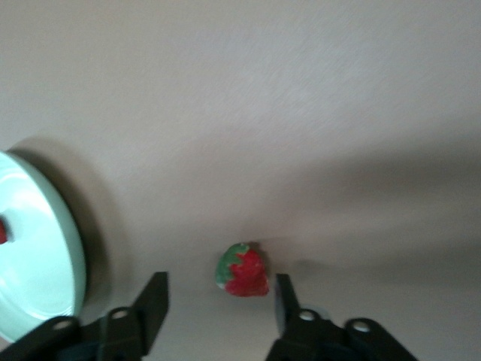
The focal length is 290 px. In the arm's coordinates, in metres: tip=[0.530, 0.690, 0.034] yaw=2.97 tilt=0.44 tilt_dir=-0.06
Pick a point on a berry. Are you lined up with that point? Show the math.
Berry: at (242, 271)
Spot straight below the gripper: (232, 278)
Offset right in the image ~ 0.006 m
Offset up in the image ~ 0.005 m
Image right, in the arm's axes = (cos(yaw), sin(yaw)) = (cos(2.97), sin(2.97)) = (-0.985, 0.171)
Image up, in the arm's axes = (-sin(yaw), cos(yaw)) = (-0.171, -0.985)
Move = offset right * image right + offset up * image up = 0.006 * (-0.985, 0.171) + 0.005 * (-0.171, -0.985) = (-0.007, -0.004) m
Target = tip + move = (0.530, 0.690) + (-0.007, -0.004) = (0.523, 0.686) m
Distance to move = sqrt((-0.007)**2 + (-0.004)**2) = 0.008 m
Lined up (within 0.02 m)? 0.008 < 0.02, so yes
